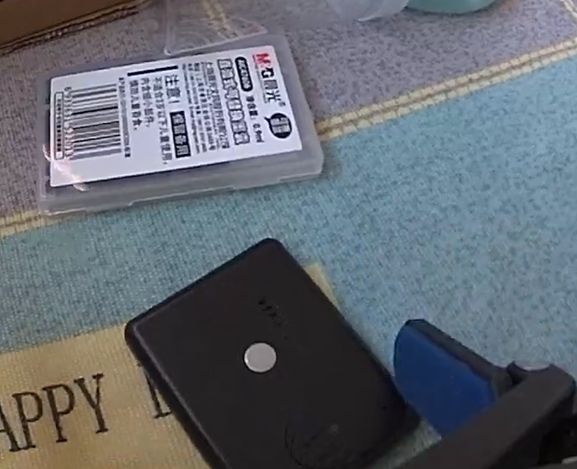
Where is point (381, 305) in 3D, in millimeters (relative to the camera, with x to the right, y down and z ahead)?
(26, 20, 180)

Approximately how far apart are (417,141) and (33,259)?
0.127 meters

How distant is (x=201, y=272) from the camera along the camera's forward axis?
0.182m

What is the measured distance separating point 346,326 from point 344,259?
2.5cm

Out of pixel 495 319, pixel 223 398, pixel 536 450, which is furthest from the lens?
pixel 495 319

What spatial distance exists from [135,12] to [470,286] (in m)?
0.156

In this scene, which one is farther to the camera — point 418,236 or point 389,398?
point 418,236

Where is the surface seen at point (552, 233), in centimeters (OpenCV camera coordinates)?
(8.5, 0.1, 19.4)

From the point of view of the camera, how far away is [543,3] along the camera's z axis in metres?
0.246

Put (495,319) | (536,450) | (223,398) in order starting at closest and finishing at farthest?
(536,450) → (223,398) → (495,319)

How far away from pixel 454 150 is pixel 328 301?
7.3 centimetres

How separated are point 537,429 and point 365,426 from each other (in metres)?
0.076

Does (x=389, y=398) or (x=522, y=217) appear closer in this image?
(x=389, y=398)

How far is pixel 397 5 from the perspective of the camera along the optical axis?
213mm

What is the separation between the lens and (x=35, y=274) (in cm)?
17.9

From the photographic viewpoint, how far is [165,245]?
0.186m

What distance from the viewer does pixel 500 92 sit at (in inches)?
8.69

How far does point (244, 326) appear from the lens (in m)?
0.166

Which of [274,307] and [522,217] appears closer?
[274,307]

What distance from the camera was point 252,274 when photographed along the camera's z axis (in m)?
0.173

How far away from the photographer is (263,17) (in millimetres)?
210

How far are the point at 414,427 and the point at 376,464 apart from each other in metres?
0.014

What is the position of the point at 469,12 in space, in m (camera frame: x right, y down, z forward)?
(0.075, -0.086, 0.239)
